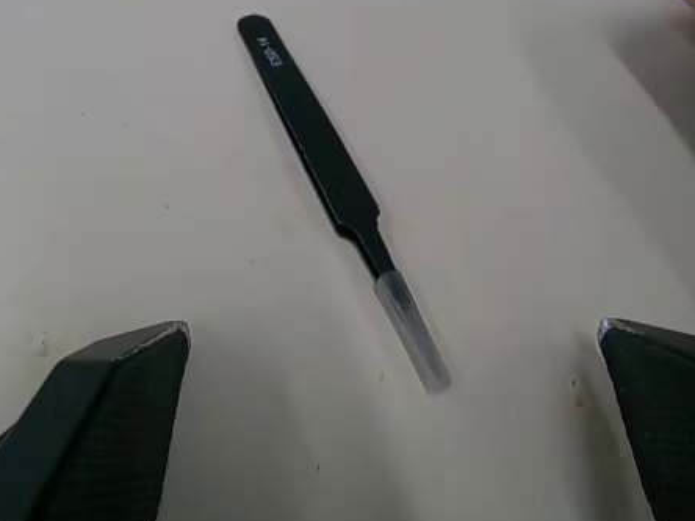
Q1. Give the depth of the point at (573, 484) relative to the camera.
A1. 9.3 cm

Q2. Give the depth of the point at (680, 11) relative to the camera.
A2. 17.1 cm

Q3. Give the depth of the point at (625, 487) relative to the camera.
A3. 9.3 cm

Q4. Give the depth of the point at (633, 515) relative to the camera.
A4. 9.1 cm

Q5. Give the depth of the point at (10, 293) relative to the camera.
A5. 10.6 cm

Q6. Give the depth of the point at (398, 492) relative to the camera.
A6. 9.1 cm

